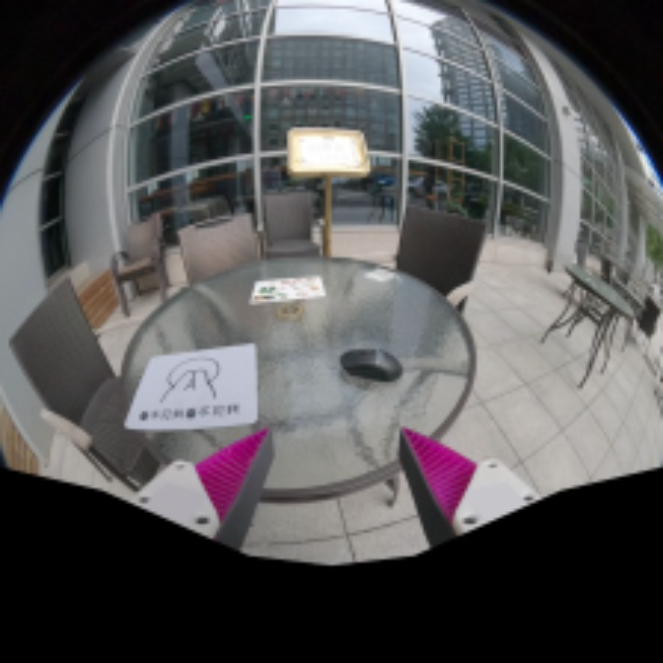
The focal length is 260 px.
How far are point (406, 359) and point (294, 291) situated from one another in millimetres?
406

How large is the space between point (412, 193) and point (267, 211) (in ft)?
6.23

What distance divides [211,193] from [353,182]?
1.79 m

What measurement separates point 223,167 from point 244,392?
3082 mm

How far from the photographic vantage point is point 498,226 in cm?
329.7

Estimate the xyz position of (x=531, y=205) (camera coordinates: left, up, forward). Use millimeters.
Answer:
(-3603, 2259, 3153)

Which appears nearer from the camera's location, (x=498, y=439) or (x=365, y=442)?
(x=365, y=442)

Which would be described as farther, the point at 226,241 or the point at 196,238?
the point at 226,241

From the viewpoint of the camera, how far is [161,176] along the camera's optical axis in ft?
7.03

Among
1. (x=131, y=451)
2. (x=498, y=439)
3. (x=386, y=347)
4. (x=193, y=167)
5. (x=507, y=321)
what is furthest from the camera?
(x=193, y=167)

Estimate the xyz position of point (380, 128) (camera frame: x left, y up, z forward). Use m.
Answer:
(-0.589, 2.461, 2.389)

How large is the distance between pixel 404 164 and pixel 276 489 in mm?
3351

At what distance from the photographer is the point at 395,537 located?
2.469 feet

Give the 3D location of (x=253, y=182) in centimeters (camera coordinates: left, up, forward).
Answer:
(93.4, 175.9, 260.0)

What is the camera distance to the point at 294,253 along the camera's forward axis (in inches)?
89.04

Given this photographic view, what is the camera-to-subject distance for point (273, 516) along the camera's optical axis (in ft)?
2.77

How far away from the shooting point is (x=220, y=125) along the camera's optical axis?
6.824 feet

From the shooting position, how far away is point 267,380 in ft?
1.51

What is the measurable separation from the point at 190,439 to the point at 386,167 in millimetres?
3464

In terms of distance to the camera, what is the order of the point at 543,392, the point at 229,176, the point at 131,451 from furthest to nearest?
the point at 229,176 > the point at 543,392 > the point at 131,451

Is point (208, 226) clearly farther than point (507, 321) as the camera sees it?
No

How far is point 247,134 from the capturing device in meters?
2.22

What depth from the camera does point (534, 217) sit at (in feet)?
10.80
